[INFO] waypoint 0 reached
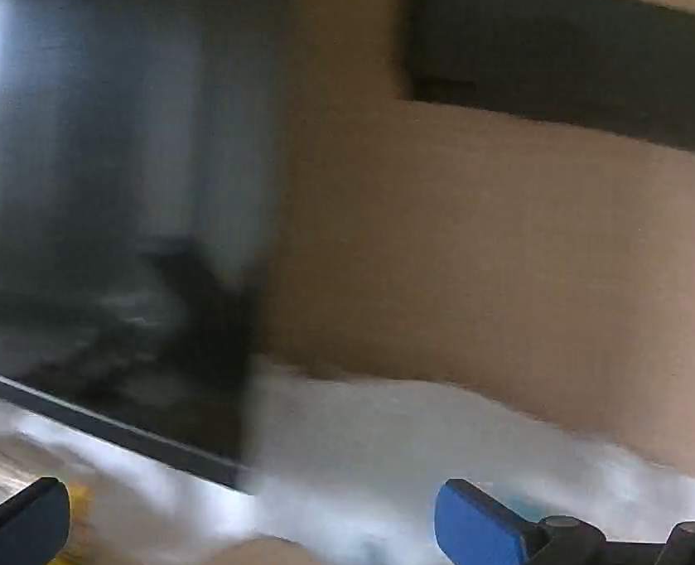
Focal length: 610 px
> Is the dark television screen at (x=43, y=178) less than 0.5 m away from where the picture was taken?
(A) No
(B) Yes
(B) Yes
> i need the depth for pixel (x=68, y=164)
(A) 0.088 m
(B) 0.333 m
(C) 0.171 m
(B) 0.333 m
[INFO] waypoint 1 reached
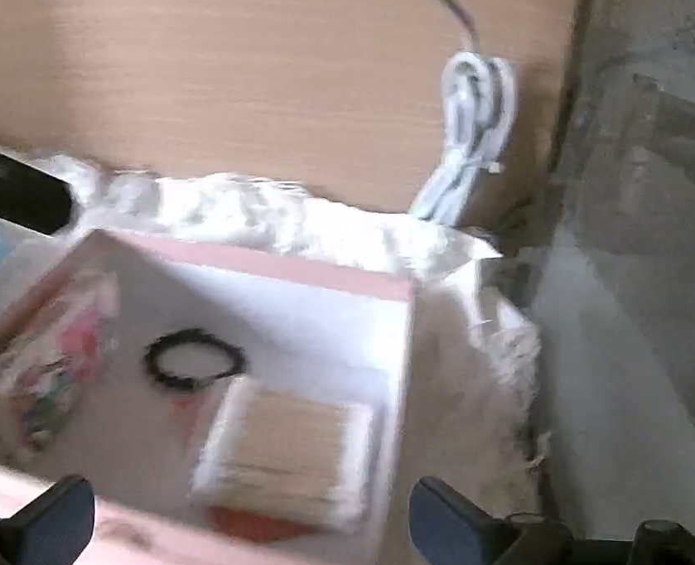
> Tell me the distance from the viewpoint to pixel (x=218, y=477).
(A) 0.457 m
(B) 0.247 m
(B) 0.247 m
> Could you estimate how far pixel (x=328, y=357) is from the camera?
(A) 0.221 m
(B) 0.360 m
(B) 0.360 m
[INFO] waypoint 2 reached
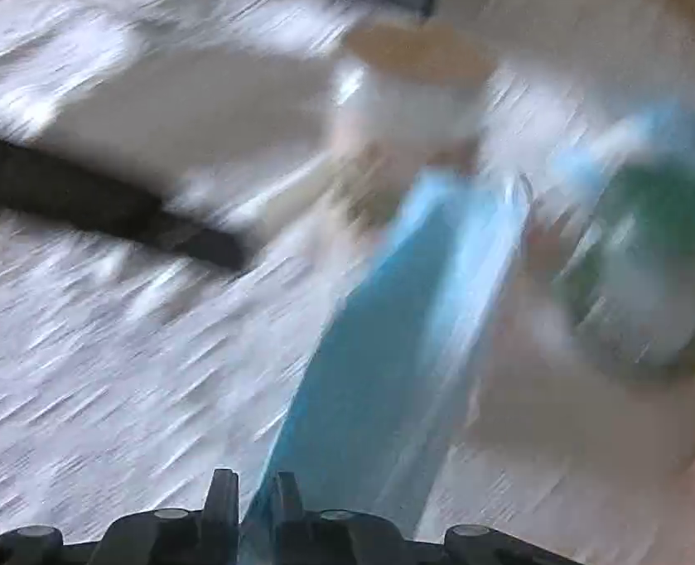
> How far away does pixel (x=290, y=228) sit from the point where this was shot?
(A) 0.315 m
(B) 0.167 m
(A) 0.315 m
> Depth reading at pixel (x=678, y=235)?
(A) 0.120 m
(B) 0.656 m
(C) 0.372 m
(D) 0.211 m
(D) 0.211 m
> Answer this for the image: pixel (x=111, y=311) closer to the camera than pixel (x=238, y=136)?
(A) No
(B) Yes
(B) Yes
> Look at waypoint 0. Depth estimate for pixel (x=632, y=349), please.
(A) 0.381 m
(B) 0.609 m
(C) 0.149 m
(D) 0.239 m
(A) 0.381 m
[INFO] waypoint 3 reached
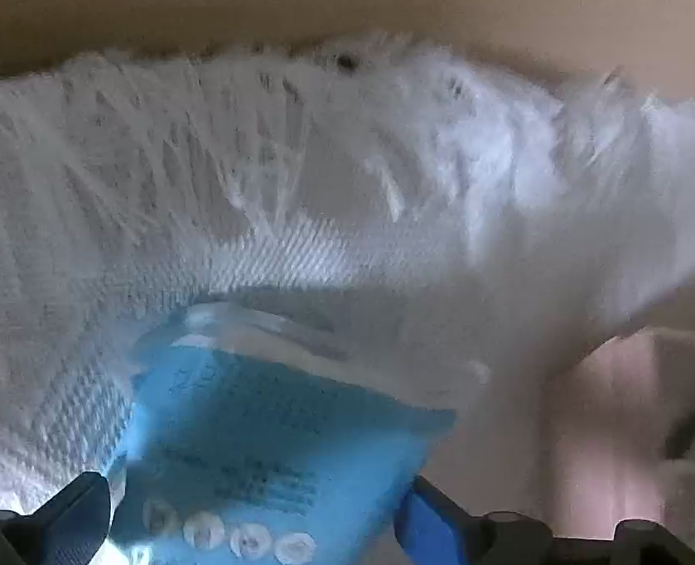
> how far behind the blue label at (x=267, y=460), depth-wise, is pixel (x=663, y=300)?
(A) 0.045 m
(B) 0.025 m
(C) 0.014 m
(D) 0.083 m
(A) 0.045 m
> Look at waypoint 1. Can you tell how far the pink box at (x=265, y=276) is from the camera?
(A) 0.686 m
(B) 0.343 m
(B) 0.343 m
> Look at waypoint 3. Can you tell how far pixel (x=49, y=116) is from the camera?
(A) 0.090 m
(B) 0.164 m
(A) 0.090 m
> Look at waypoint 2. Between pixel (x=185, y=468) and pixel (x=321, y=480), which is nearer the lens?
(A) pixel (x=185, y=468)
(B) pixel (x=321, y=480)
(B) pixel (x=321, y=480)
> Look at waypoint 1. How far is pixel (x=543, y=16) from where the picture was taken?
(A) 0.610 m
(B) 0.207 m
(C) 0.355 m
(C) 0.355 m
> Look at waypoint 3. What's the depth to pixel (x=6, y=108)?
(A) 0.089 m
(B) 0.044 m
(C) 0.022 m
(A) 0.089 m
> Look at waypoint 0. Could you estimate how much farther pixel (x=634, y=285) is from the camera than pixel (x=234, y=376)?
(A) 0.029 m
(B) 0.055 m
(B) 0.055 m
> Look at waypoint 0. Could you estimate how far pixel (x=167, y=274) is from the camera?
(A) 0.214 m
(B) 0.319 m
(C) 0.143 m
(B) 0.319 m
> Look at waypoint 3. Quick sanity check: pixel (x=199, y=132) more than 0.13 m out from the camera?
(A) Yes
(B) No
(B) No
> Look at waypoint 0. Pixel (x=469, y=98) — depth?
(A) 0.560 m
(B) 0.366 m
(B) 0.366 m
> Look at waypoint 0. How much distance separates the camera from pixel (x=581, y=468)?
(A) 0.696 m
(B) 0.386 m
(B) 0.386 m
